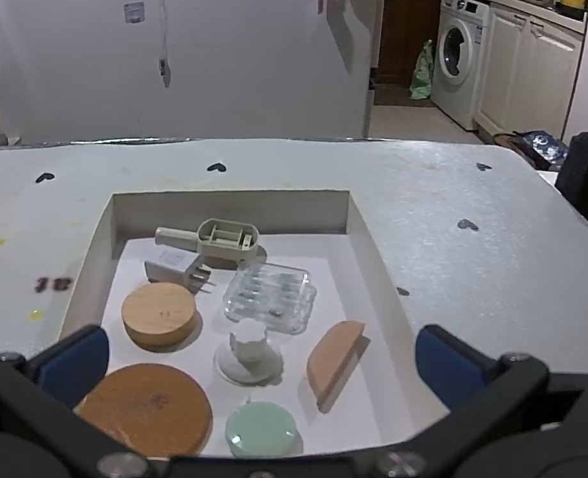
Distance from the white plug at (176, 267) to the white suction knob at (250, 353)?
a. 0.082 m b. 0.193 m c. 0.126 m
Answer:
c
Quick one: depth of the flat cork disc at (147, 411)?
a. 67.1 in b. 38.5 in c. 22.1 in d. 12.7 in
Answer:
d
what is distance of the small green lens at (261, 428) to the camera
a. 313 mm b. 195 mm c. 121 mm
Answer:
a
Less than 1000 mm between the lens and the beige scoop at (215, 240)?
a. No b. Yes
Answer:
b
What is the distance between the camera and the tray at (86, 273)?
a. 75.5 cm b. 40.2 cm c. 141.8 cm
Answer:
b
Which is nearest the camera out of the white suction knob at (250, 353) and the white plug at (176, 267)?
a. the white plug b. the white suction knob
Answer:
b
